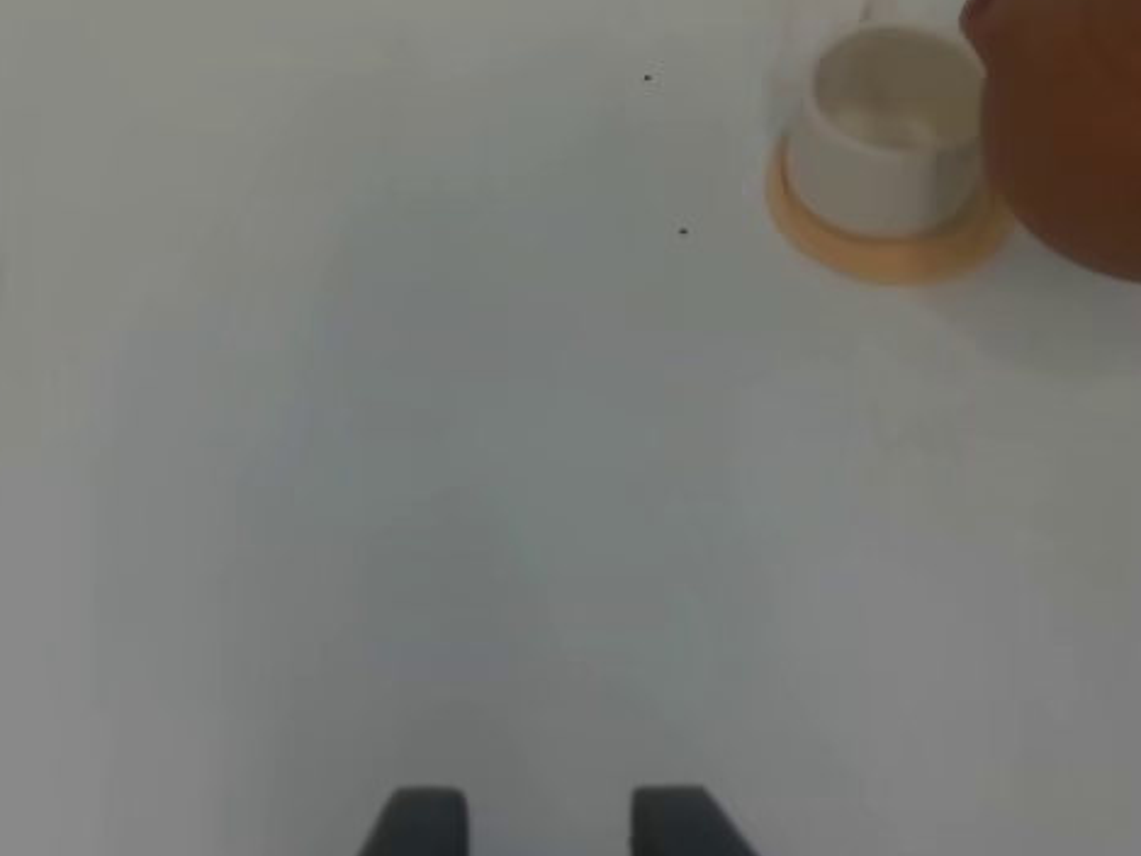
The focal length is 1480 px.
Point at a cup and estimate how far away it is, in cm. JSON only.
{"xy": [884, 132], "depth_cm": 44.7}
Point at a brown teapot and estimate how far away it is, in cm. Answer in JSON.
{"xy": [1137, 69], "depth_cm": 34.9}
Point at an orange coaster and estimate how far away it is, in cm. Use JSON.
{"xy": [942, 254], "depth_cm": 43.5}
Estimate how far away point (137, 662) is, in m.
0.402
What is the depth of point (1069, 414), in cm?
41.2
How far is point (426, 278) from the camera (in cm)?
45.4
